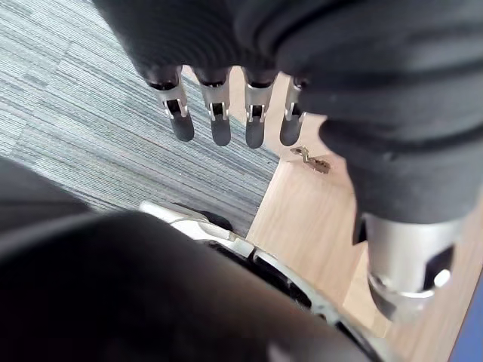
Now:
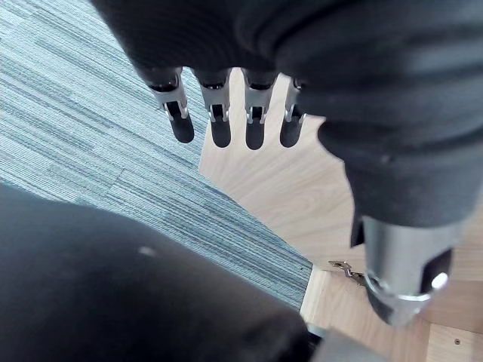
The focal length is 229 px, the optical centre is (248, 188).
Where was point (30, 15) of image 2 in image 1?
out of view
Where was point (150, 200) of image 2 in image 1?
[107, 82]
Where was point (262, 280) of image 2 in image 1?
[230, 171]
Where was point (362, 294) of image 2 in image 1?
[321, 185]
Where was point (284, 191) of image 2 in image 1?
hidden
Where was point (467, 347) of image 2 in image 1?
hidden
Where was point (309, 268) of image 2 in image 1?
[276, 162]
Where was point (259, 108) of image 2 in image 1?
on the gripper
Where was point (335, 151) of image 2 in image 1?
on the gripper
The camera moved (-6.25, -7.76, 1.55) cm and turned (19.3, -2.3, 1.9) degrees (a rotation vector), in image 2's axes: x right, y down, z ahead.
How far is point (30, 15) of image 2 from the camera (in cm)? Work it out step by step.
In image 1: out of view, so can't triangulate
Depth: about 63.9 cm
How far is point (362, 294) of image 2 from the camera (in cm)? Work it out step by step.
In image 1: (321, 185)
Lens distortion: small
Without the rotation = (321, 185) rotated by (-19.3, 2.3, -1.9) degrees = (337, 263)
Parallax in y = 263 - 294 = -31 px
Pixels from centre = 263 - 188 = 75 px
Depth = (focal length * move down - pixels from centre * move ahead) / parallax = (229 * (-7.76) - 75 * 1.55) / (-31) = (-1777.04 - 116.25) / (-31) = -1893.29 / (-31) = 61.1 cm
